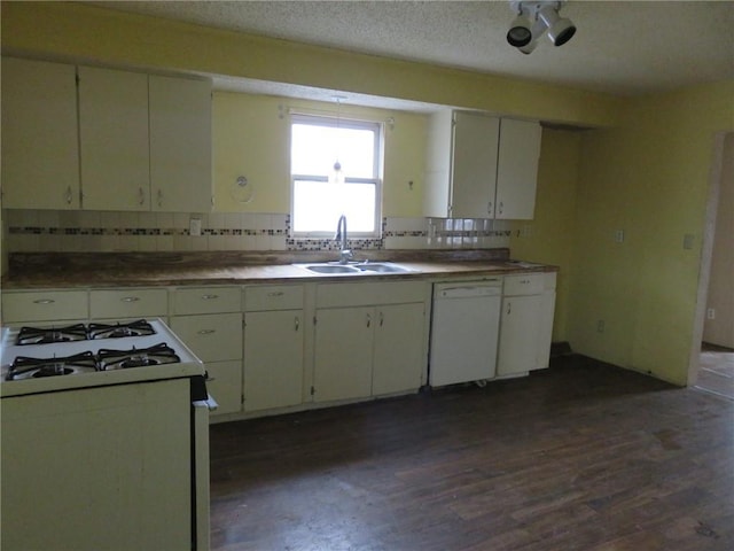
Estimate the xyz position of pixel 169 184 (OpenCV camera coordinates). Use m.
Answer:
(-1.19, -0.55, 3.16)

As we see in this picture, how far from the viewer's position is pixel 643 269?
14.6ft

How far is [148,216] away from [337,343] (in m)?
1.50

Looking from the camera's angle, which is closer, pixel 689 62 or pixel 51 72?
pixel 51 72

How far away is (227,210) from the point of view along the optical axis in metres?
3.67

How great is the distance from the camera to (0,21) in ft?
8.54

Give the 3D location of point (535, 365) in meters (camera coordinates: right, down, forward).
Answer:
(1.38, 0.74, 4.34)

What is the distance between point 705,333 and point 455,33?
178 inches

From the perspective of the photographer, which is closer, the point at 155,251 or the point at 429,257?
the point at 155,251

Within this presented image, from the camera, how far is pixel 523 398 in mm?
3840

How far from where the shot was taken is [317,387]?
343 centimetres

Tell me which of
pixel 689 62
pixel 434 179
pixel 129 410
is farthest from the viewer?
pixel 434 179

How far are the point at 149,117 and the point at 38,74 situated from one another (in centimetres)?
57

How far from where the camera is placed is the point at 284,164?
382 centimetres

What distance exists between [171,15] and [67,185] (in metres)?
1.09

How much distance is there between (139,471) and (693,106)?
176 inches

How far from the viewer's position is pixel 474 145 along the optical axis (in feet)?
13.3

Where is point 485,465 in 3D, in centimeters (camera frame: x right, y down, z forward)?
(64, 102, 283)

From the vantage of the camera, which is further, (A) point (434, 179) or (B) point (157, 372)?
(A) point (434, 179)

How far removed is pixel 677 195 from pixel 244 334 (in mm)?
3499

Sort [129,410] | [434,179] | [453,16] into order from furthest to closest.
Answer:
[434,179]
[453,16]
[129,410]

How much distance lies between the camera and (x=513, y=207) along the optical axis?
4320 millimetres

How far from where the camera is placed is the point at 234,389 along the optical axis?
3.19 meters
